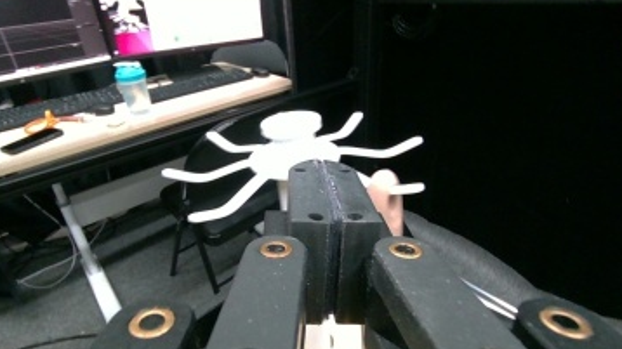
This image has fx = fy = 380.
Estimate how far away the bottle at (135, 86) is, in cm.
121.0
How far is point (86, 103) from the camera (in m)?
1.312
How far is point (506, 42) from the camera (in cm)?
107.8
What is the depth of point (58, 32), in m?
1.272
